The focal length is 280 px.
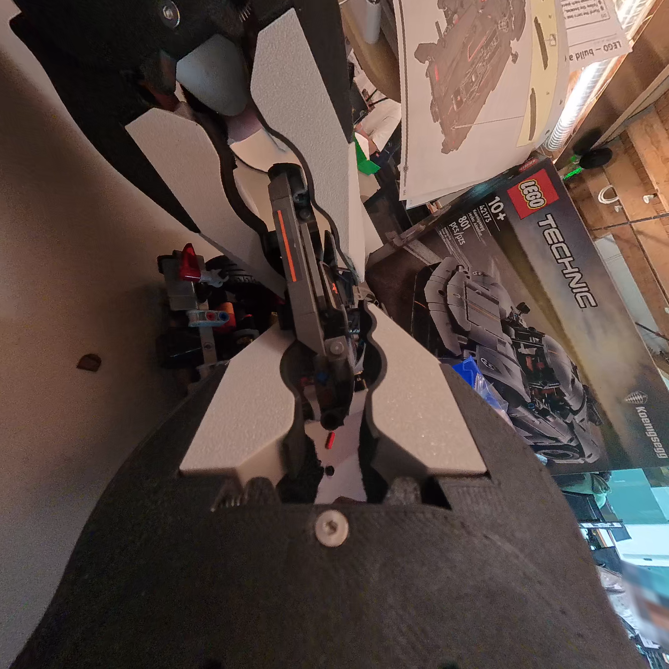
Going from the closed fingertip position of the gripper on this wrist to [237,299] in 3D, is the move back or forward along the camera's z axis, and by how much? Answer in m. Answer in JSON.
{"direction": "forward", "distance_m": 0.035}

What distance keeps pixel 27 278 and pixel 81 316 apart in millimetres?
27

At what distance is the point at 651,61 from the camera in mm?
2222

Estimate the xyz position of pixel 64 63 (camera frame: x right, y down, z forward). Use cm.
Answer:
(-8.6, -8.7, 9.0)

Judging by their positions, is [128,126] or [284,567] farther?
[128,126]

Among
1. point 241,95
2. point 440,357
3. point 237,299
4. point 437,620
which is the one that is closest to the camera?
point 437,620

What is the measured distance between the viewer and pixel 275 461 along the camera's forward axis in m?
0.069

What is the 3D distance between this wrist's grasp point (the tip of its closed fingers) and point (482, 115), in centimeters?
27.3

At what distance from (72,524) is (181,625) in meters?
0.123

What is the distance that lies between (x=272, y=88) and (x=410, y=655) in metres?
0.146

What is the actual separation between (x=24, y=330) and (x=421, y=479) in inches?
6.96

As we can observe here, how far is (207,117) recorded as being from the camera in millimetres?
113

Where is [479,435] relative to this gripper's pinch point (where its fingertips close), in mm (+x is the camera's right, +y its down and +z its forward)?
(36, 40, -82)

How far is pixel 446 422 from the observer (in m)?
0.074

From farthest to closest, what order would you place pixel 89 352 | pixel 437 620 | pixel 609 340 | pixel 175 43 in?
pixel 609 340 > pixel 89 352 > pixel 175 43 > pixel 437 620

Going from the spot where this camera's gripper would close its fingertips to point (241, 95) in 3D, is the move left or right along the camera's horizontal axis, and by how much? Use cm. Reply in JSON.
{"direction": "left", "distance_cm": 4.0}

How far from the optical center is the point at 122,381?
0.490ft

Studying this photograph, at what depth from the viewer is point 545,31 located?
26.9 centimetres

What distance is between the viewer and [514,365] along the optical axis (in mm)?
380

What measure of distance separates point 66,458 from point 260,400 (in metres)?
0.111

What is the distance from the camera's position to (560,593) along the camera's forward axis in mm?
45

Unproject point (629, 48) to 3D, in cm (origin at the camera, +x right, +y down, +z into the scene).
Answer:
(32.3, -31.4, 30.8)

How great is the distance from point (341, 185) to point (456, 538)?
0.121 m

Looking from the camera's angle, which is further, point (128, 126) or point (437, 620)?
point (128, 126)

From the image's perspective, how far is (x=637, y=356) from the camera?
318 millimetres

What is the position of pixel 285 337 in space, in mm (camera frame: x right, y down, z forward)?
(-19, 1, 106)

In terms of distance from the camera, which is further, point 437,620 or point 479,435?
point 479,435
